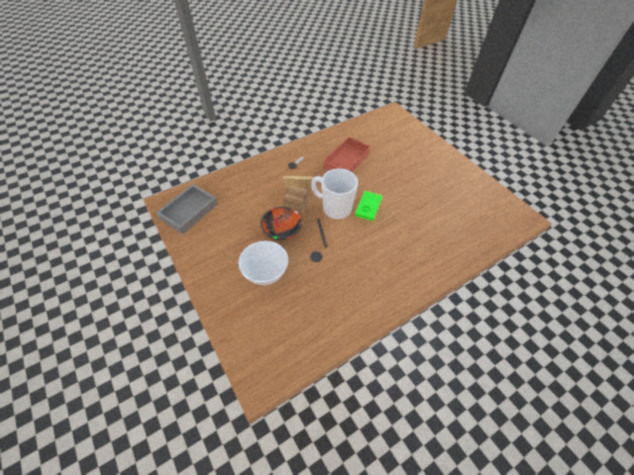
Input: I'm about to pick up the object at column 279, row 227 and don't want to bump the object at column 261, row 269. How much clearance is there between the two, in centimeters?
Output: 2.6 centimetres
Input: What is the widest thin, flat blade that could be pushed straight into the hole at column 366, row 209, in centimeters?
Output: 2.1 centimetres
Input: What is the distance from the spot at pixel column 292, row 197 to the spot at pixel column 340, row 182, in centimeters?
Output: 11.1 centimetres
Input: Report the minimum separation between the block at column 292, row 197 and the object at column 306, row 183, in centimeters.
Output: 3.1 centimetres
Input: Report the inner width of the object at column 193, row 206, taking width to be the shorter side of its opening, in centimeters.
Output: 6.2 centimetres
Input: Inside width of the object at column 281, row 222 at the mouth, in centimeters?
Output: 7.7 centimetres
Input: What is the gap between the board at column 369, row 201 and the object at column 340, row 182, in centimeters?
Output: 1.2 centimetres
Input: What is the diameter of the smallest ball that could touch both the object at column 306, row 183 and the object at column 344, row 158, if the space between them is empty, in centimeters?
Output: 6.4 centimetres
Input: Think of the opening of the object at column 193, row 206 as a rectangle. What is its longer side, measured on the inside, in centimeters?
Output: 9.5 centimetres
